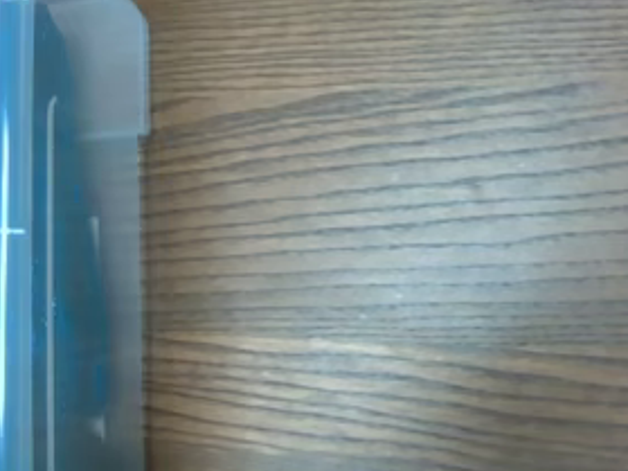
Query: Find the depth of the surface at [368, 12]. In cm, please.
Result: Around 35.9 cm.
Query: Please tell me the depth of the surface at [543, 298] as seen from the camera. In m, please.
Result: It's roughly 0.328 m from the lens.
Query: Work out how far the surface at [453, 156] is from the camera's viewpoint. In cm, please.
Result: 34.3 cm from the camera.
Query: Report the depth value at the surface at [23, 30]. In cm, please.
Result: 24.5 cm from the camera.
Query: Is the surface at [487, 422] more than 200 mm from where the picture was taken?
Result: yes
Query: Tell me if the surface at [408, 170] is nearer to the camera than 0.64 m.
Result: yes
